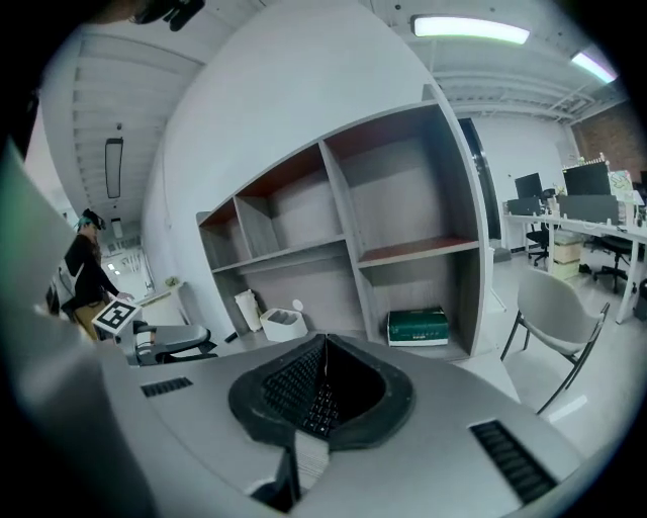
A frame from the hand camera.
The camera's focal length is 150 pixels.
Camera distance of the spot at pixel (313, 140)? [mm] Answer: 280 mm
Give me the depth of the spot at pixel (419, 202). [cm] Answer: 34.3 cm
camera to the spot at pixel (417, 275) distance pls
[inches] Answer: 15.3 in
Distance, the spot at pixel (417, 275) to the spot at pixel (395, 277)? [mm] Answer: 60 mm
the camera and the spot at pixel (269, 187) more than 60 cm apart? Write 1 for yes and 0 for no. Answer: 0
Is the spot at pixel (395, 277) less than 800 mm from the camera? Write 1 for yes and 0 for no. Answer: 1
